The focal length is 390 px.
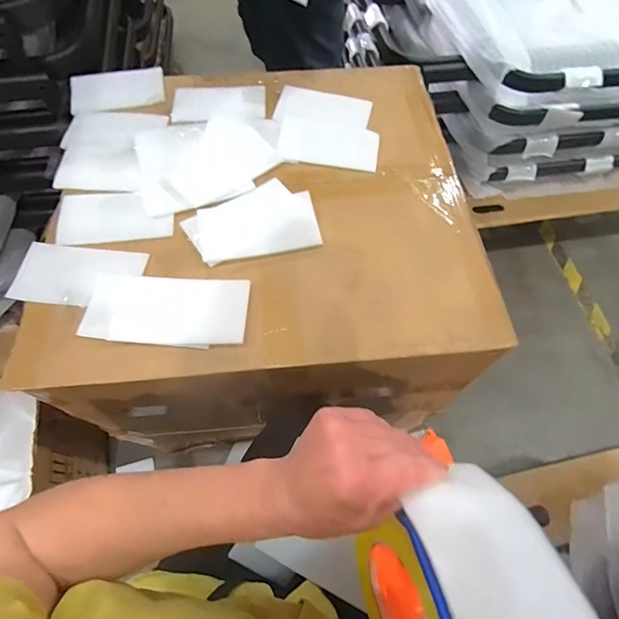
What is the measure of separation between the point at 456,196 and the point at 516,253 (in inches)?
27.29

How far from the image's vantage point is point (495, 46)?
2.915 feet

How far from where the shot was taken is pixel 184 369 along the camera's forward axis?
42.0 centimetres

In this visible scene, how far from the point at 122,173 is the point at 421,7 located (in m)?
1.092

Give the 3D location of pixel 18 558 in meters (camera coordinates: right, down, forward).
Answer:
(-0.178, 0.153, 0.241)

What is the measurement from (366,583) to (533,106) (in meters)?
1.034

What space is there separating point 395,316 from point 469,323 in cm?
8.0

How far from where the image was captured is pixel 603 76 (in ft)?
2.787

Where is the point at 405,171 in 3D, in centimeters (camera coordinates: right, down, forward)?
(13.5, -19.3, 55.2)

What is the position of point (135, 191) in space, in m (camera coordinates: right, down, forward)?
(-0.235, -0.159, 0.532)

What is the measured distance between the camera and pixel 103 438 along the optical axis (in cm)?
80.2

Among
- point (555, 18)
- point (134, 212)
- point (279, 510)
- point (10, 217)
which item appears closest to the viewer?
point (279, 510)

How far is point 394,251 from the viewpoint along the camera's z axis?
47.8 cm

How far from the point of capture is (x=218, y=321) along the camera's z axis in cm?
43.0

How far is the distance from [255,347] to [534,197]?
1033 mm

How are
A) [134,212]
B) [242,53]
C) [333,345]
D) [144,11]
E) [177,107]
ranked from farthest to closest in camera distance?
[242,53]
[144,11]
[177,107]
[134,212]
[333,345]

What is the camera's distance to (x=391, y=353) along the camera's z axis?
42.1cm

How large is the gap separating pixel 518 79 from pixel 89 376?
0.990 meters

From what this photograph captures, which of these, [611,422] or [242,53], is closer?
[611,422]

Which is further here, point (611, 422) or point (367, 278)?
point (611, 422)

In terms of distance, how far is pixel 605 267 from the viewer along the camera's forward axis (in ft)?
3.878

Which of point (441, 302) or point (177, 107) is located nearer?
point (441, 302)

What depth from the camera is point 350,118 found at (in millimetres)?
607
